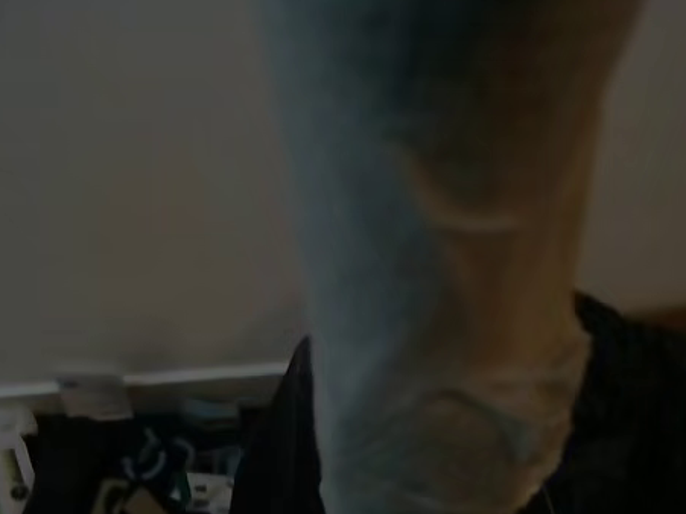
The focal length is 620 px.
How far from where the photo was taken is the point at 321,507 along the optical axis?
0.211 ft

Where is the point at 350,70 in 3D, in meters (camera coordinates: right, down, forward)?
(0.001, -0.023, 0.077)

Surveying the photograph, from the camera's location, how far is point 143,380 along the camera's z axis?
803 mm

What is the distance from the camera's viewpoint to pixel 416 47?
8.0cm

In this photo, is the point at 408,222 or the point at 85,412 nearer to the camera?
the point at 408,222

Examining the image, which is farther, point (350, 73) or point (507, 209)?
point (350, 73)

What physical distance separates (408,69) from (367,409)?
1.21 inches

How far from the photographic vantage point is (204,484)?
0.76 meters

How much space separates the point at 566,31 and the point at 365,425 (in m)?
0.06

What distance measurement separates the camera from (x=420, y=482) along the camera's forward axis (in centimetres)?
5.9

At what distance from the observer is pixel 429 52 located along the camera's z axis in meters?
0.08

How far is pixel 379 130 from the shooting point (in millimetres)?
49

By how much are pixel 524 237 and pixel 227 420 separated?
829 millimetres

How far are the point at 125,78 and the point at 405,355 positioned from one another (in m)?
0.45

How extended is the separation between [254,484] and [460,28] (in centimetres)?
6.1

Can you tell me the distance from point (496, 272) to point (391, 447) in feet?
0.07

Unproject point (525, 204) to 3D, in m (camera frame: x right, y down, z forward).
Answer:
(0.013, -0.004, 0.046)

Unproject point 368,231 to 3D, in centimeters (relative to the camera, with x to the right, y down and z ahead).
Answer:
(0.2, -0.2, 4.7)

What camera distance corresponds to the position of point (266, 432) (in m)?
0.08

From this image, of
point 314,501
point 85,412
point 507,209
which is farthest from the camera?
point 85,412

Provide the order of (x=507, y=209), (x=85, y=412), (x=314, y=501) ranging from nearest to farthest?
(x=507, y=209)
(x=314, y=501)
(x=85, y=412)

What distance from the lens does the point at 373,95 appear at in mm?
51
